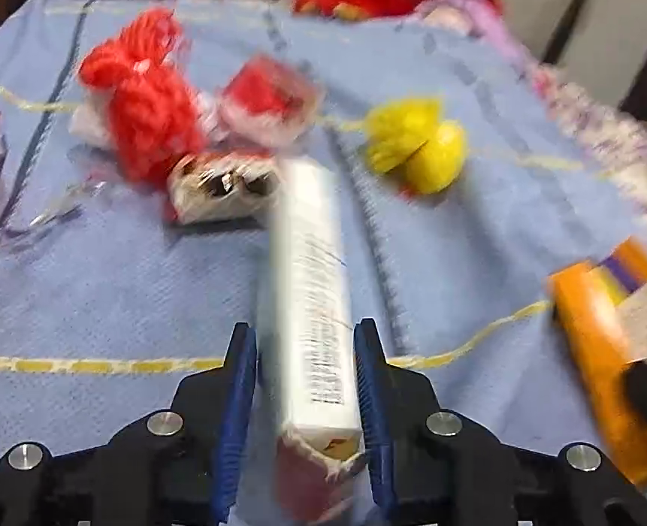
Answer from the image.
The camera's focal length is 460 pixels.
Is it the white carton near (309, 310) or the blue blanket near (79, 310) that's closer to the camera?
Answer: The white carton
what is distance between pixel (370, 199) and the blue blanket near (79, 310)
I need it in centimeters. A rough figure will do.
Answer: 14 centimetres
nearer the camera? pixel (457, 216) or pixel (174, 299)
Answer: Pixel (174, 299)
am i right that pixel (168, 234) is further from camera than pixel (545, 61)
(Y/N)
Answer: N
How far away from the viewer does pixel (363, 213) sit? I need it in centimeters. A rough figure will do.
Answer: 22 centimetres
The white carton near (309, 310) from pixel (363, 213), distance? I need it in centimeters. A rough figure will do.
Answer: 12 centimetres
Estimate the true distance between pixel (174, 299) and pixel (168, 234). I need it in centimeters. A rough figure will do.
Answer: 3 centimetres
How far apart are pixel (119, 451) and pixel (457, 216) in real space, point to point? I need it in centimeters. A rough figure will do.
Answer: 20 centimetres
